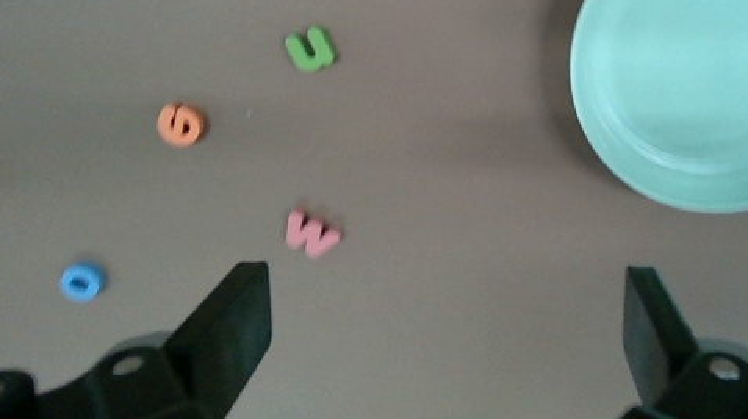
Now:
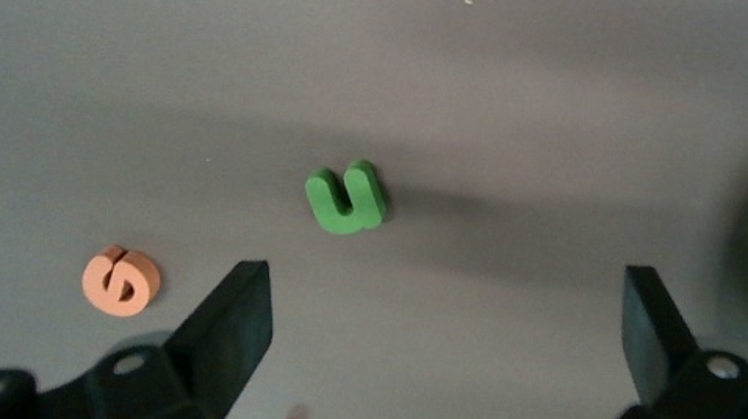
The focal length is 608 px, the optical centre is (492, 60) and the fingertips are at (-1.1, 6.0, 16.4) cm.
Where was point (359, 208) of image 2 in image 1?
[319, 51]
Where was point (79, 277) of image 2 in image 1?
[154, 126]
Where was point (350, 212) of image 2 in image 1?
[314, 55]
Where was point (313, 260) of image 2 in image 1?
[296, 92]
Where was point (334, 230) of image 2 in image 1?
[306, 69]
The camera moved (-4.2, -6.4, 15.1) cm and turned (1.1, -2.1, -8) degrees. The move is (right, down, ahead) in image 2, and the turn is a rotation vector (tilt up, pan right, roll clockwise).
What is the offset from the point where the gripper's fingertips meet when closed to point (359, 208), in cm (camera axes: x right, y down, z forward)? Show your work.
Same point in image 1: (319, 51)
Lens distortion: small
Without the rotation = (319, 51) rotated by (-1.1, 2.1, 8) degrees = (345, 40)
Parallax in y = 40 - 208 = -168 px
Pixels from centre = 40 - 60 = -20 px
Depth = (focal length * move down - pixels from centre * move ahead) / parallax = (608 * (-6.4) - (-20) * 15.1) / (-168) = (-3891.2 - (-302)) / (-168) = -3589.2 / (-168) = 21.4 cm
Right of the camera = (x - centre x) * depth / focal length = (359 - 492) * 21.4 / 608 = -4.7 cm
Down from the camera = (y - centre y) * depth / focal length = (208 - 60) * 21.4 / 608 = 5.2 cm
From the fingertips = (right, down, depth) - fingertips = (-4.7, 5.2, 21.4) - (-1.1, 6.0, 16.4) = (-3.6, -0.8, 5.0) cm
Between the fingers? no
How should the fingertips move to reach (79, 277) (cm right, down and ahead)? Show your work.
Same point in image 1: (154, 126)
Lens distortion: small
Without the rotation = (154, 126) rotated by (-1.1, 2.1, 8) degrees = (176, 91)
Parallax in y = 91 - 277 = -186 px
Pixels from centre = 91 - 60 = 31 px
Depth = (focal length * move down - pixels from centre * move ahead) / parallax = (608 * (-6.4) - 31 * 15.1) / (-186) = (-3891.2 - 468.1) / (-186) = -4359.3 / (-186) = 23.4 cm
Right of the camera: about -16.1 cm
Down from the camera: about 8.5 cm
From the fingertips = (right, down, depth) - fingertips = (-16.1, 8.5, 23.4) - (-1.1, 6.0, 16.4) = (-15.0, 2.5, 7.0) cm
Between the fingers? no
